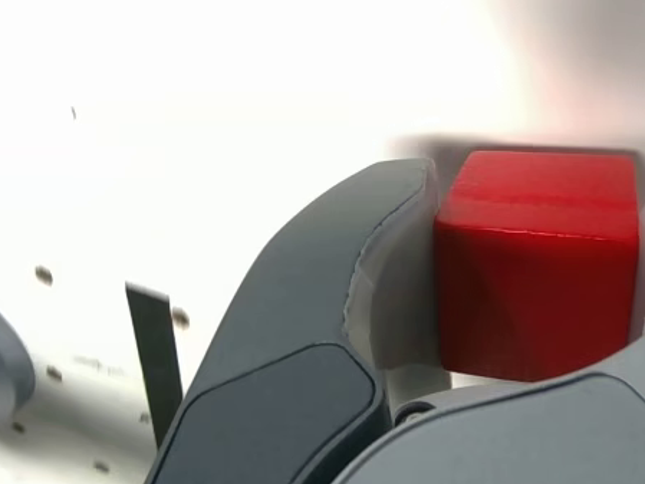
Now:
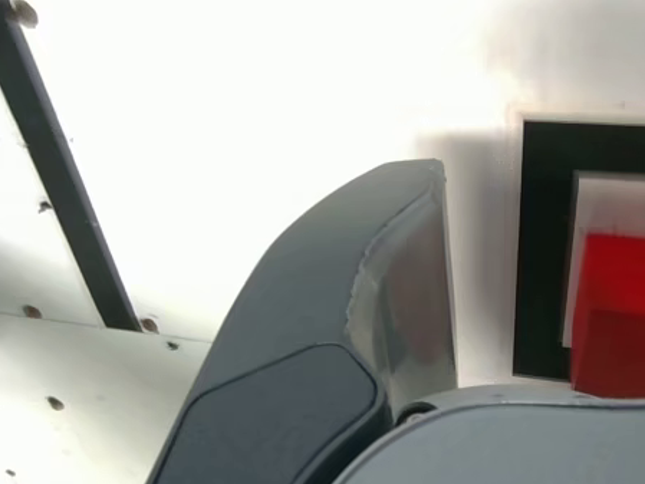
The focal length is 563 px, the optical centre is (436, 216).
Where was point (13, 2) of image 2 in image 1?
[172, 310]
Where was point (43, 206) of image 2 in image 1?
[143, 417]
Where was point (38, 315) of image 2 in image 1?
[106, 471]
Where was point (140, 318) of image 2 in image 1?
out of view
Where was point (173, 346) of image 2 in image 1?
out of view
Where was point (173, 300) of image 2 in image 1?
out of view
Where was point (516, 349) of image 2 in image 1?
out of view
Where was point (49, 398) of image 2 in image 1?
out of view
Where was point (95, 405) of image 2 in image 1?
out of view
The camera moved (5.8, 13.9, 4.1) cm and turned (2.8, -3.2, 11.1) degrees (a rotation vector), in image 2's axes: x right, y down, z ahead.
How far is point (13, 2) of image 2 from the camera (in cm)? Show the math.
Match in image 1: (172, 310)
Lens distortion: small
Corrected for the turn = (172, 310) rotated by (-2.8, 3.2, -11.1) degrees = (232, 382)
Disparity in y = 382 - 2 = 380 px
Pixels from centre = 382 - 216 = 166 px
Depth = (focal length * move down - pixels from centre * move ahead) / disparity = (563 * 13.9 - 166 * 4.1) / 380 = (7825.7 - 680.6) / 380 = 7145.1 / 380 = 18.8 cm
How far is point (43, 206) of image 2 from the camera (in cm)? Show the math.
Match in image 1: (143, 417)
Lens distortion: small
Corrected for the turn = (143, 417) rotated by (-2.8, 3.2, -11.1) degrees = (222, 493)
Disparity in y = 493 - 206 = 287 px
Pixels from centre = 493 - 216 = 277 px
Depth = (focal length * move down - pixels from centre * move ahead) / disparity = (563 * 13.9 - 277 * 4.1) / 287 = (7825.7 - 1135.7) / 287 = 6690 / 287 = 23.3 cm
